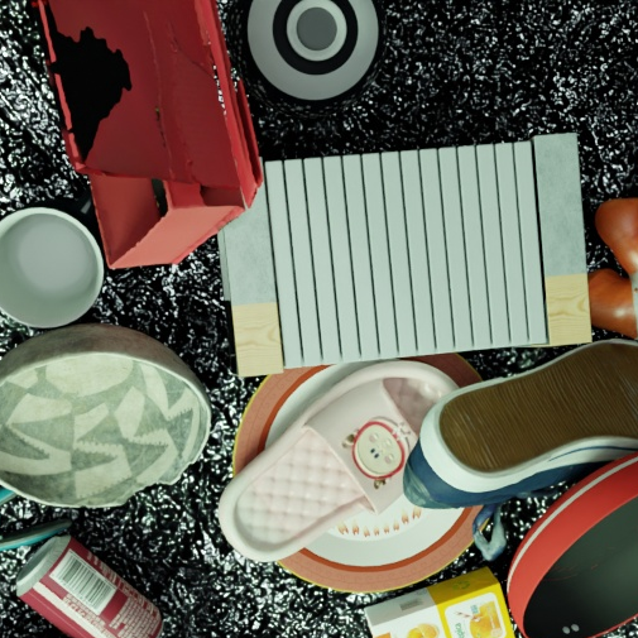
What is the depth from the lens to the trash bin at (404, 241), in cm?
85.2
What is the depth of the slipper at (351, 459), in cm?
92.3
